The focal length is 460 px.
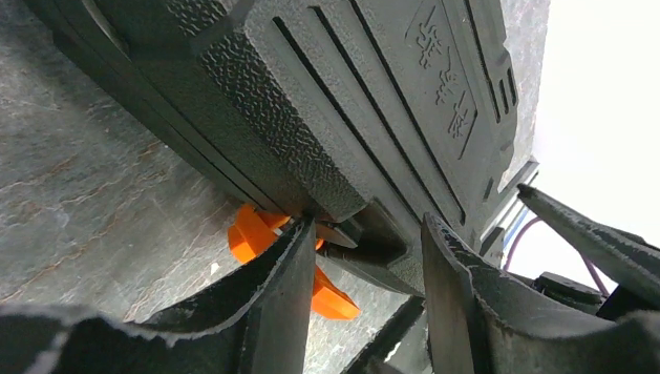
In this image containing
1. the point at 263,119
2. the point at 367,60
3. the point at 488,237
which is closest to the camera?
the point at 263,119

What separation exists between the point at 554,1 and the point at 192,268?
61.7 centimetres

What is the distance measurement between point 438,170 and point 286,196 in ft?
0.25

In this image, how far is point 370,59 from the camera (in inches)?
5.14

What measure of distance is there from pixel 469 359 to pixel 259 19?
7.5 centimetres

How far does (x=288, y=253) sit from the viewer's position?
0.11 metres

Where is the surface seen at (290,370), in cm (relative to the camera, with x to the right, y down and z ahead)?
(-0.8, 3.9, 10.0)

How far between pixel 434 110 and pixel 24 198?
133 millimetres

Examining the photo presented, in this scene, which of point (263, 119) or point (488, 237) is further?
point (488, 237)

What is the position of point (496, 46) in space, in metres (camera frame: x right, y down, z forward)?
(0.081, -0.068, 0.211)

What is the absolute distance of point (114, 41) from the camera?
95 millimetres

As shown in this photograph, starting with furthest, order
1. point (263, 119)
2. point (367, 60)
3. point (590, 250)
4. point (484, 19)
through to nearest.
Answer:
point (484, 19) → point (590, 250) → point (367, 60) → point (263, 119)

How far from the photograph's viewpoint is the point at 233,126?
11.1 centimetres

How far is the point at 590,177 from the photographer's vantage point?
65.1 centimetres

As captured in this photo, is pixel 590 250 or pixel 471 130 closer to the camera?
pixel 590 250

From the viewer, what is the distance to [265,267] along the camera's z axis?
0.10 meters

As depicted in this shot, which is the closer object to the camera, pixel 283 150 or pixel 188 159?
pixel 283 150

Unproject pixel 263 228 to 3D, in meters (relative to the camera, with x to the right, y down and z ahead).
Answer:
(-0.022, 0.014, 0.159)

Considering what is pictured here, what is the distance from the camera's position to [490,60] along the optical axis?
20.8 centimetres

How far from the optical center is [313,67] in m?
0.11

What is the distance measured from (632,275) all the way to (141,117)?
16.2 cm

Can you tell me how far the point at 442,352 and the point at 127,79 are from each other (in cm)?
9.5

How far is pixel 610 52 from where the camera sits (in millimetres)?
573
